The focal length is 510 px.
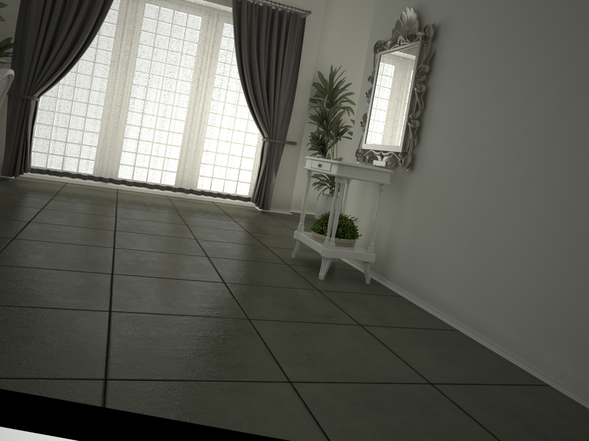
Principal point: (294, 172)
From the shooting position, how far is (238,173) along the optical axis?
21.4ft

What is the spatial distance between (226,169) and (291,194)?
3.19ft

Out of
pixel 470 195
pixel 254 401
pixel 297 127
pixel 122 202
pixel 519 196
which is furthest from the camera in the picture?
pixel 297 127

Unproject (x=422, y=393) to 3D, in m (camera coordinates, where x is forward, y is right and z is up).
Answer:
(1.87, 0.47, -0.82)

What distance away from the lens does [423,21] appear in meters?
3.64

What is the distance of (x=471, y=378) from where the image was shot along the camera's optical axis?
82.7 inches

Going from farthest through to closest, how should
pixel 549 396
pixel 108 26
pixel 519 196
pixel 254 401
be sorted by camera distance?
1. pixel 108 26
2. pixel 519 196
3. pixel 549 396
4. pixel 254 401

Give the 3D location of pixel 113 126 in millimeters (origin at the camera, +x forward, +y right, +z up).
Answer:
(6002, -2138, 551)

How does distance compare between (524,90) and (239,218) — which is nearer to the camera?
(524,90)

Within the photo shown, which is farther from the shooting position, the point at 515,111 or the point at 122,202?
the point at 122,202

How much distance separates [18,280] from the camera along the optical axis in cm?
236

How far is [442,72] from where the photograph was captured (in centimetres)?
332

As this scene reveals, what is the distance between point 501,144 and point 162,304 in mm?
1910

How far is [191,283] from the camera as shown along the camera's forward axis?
278cm

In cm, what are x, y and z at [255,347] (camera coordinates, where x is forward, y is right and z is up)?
(204, -16, -70)

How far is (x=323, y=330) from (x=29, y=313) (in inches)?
49.4

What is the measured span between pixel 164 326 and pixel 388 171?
190cm

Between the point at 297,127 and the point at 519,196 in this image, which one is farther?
the point at 297,127

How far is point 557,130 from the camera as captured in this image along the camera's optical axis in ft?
7.79

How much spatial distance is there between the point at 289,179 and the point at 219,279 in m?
3.93

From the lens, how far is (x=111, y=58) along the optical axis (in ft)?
19.6

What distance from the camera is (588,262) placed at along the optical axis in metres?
2.12

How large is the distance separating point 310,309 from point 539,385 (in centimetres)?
110
